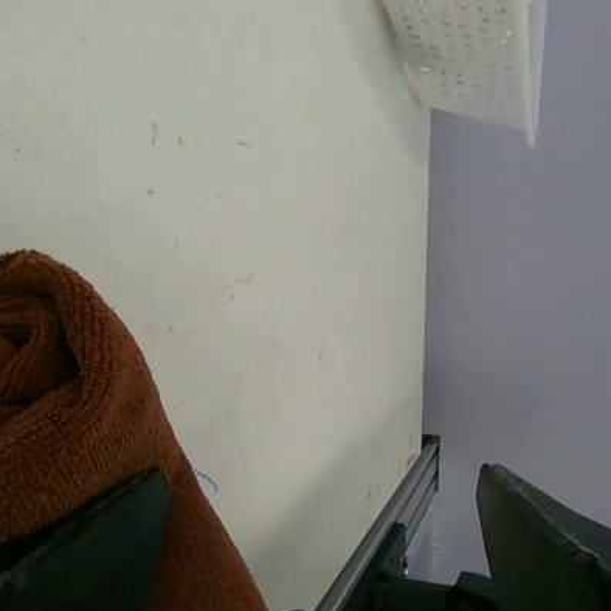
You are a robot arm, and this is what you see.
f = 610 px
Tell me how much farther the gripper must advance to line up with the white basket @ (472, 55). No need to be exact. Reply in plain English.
About 0.38 meters along the axis.
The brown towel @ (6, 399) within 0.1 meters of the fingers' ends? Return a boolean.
True
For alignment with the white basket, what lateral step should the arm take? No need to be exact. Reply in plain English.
That's 0.09 meters right.
